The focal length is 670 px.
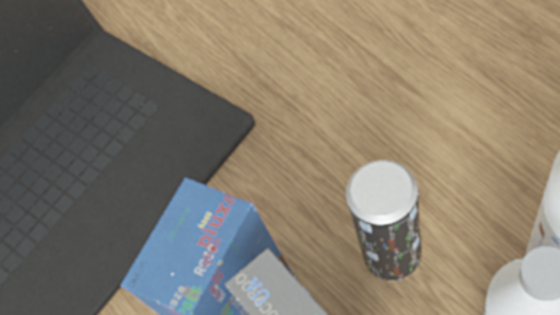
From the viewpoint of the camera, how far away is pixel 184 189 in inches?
19.50

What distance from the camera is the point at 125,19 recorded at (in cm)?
82.5

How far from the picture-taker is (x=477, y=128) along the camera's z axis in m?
0.653

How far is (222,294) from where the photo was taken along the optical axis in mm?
480

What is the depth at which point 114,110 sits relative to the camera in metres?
0.744

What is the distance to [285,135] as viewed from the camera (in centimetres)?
69.6

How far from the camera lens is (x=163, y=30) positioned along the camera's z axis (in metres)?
0.803
